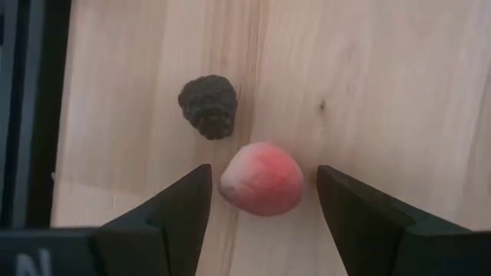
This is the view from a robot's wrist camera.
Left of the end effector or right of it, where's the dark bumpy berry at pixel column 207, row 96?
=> left
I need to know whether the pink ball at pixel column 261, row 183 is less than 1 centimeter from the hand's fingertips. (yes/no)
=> no
